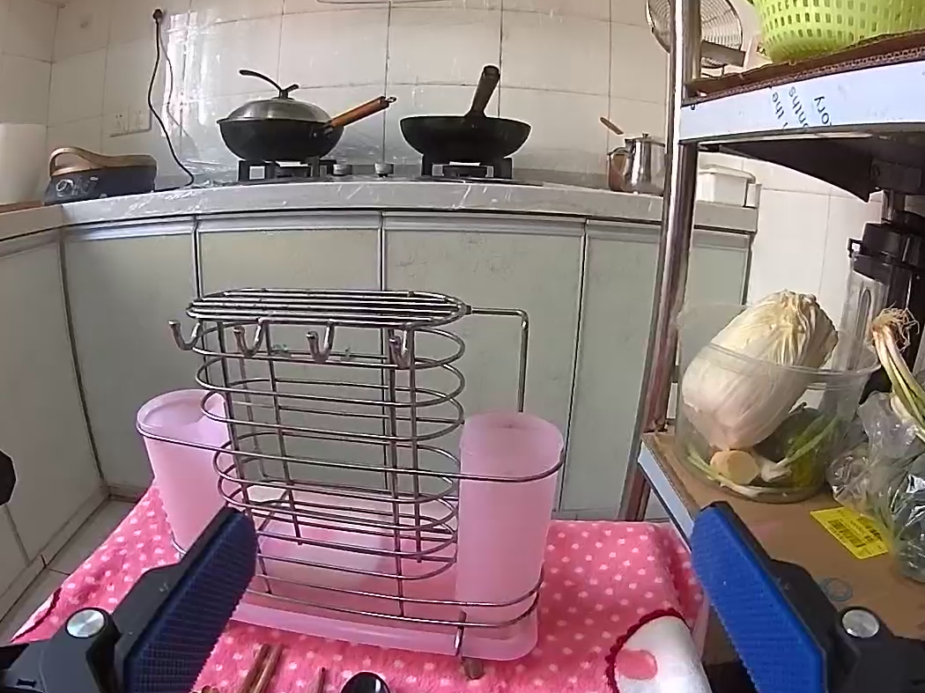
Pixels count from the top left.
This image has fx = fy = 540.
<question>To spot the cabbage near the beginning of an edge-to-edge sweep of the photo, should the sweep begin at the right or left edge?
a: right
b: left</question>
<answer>a</answer>
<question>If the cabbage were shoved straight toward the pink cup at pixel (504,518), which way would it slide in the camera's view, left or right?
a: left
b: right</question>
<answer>a</answer>
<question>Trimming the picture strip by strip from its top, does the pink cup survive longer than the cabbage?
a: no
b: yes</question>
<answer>b</answer>
